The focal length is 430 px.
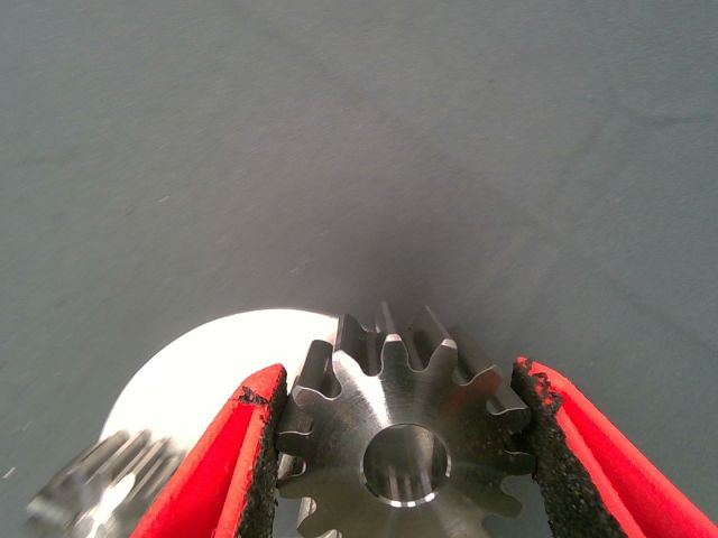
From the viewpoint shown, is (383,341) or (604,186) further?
(604,186)

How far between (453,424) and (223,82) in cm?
13.5

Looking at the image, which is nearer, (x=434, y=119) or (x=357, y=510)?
(x=357, y=510)

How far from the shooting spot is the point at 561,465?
0.07 metres

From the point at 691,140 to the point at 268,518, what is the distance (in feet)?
0.62

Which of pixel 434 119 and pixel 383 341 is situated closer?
pixel 383 341

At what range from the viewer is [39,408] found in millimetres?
157

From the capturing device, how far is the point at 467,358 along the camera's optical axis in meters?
0.08

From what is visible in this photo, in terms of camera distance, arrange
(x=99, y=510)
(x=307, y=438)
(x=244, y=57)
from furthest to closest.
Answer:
(x=244, y=57) → (x=99, y=510) → (x=307, y=438)

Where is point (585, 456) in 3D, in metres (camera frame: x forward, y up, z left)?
(0.067, -0.030, -0.034)

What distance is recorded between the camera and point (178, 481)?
6.2 centimetres

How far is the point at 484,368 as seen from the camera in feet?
0.26

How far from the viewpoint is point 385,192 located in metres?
0.16

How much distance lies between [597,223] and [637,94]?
50mm

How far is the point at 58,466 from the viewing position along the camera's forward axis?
0.522 feet

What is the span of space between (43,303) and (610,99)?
0.22 metres

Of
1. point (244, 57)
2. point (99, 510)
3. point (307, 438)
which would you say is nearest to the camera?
point (307, 438)

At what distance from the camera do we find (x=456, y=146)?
15.8 centimetres

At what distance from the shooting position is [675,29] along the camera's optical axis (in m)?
0.16

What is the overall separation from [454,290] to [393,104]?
0.236 ft

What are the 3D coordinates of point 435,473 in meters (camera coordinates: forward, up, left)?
(0.081, -0.040, -0.013)

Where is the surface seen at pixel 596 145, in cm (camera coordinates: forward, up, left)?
(16.1, 4.4, -8.7)
